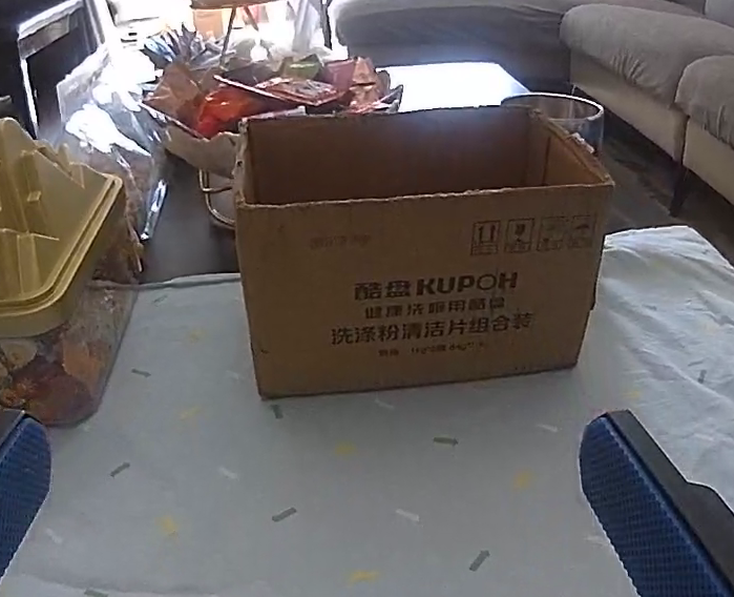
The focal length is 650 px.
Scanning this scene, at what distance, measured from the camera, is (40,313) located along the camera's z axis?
0.357m

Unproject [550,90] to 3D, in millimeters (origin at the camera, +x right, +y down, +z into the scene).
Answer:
(625, -679, 2024)

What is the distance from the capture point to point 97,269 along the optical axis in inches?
17.69

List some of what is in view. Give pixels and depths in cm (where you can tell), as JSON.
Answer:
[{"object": "clear plastic container", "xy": [22, 284]}, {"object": "open cardboard box", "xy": [421, 258], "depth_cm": 38.1}]

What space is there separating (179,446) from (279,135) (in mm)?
239

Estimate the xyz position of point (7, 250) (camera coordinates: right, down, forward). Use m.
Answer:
(-0.223, -0.026, 0.358)

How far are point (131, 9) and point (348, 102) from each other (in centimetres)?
362.4

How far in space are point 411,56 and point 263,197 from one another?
5.408ft

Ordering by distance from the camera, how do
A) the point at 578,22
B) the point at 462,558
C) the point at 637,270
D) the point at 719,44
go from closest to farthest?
the point at 462,558, the point at 637,270, the point at 719,44, the point at 578,22

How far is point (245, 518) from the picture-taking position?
0.353 m

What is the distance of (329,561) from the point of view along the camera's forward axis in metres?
0.331

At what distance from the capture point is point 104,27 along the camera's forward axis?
2.382 metres

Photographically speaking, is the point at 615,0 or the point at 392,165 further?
the point at 615,0

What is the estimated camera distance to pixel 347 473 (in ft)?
1.258

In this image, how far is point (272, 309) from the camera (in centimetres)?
39.2

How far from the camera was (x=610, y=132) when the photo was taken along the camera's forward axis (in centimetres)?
192.7

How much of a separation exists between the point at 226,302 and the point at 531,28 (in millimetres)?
1731

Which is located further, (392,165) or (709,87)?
(709,87)
